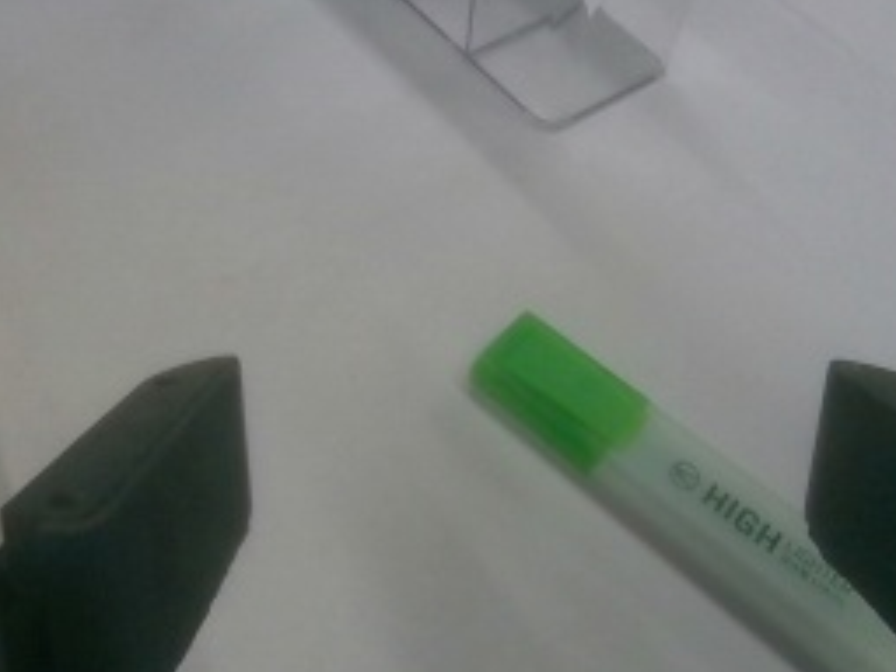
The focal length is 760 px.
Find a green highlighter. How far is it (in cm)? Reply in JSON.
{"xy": [670, 495], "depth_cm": 17.4}
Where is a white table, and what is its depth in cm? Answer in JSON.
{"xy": [155, 138], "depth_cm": 23.3}
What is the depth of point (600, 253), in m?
0.224
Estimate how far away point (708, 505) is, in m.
0.172
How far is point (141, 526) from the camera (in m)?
0.067
